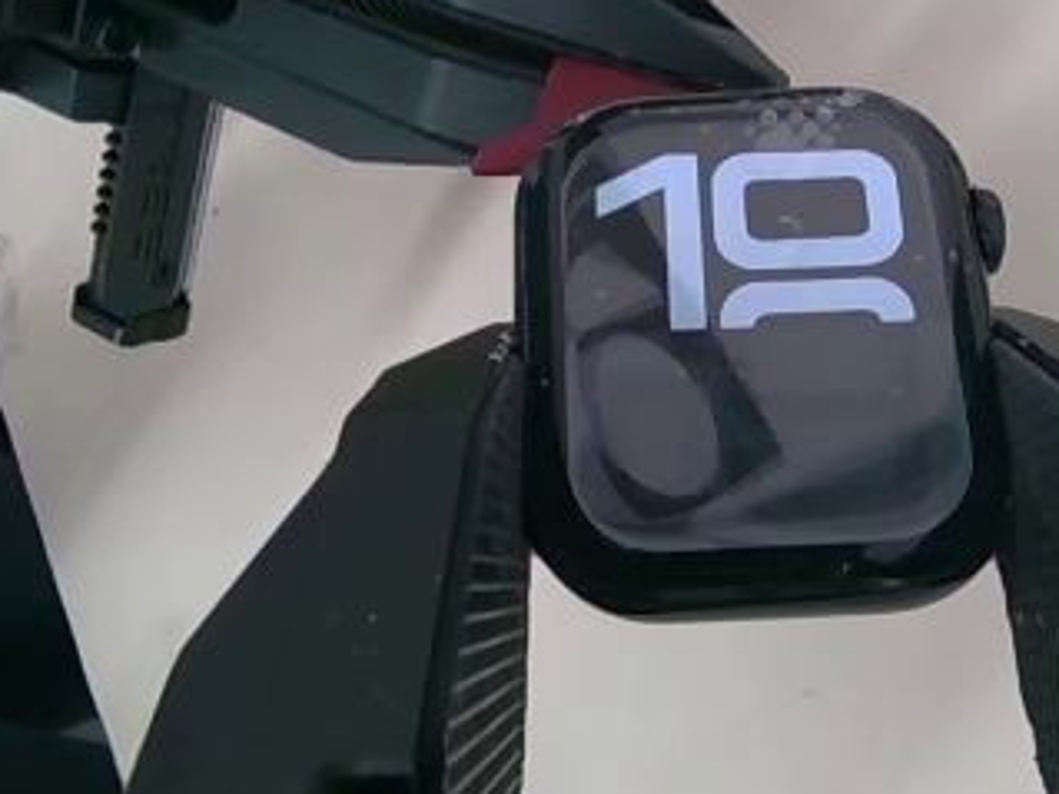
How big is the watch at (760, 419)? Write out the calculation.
Real span ≈ 3.8 cm
Opposite edges: (746, 95), (769, 612)
Span in pixels = sqrt((769 - 746)^2 + (612 - 95)^2) = 518 px
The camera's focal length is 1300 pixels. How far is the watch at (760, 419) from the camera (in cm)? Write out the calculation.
Depth = focal length * real span / span in pixels = 1300 * 3.8 / 518 = 9.5 cm
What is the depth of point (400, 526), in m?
0.070
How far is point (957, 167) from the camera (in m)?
0.100
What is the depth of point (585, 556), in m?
0.090
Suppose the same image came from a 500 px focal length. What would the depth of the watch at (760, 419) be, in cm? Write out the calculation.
Depth = focal length * real span / span in pixels = 500 * 3.8 / 518 = 3.7 cm
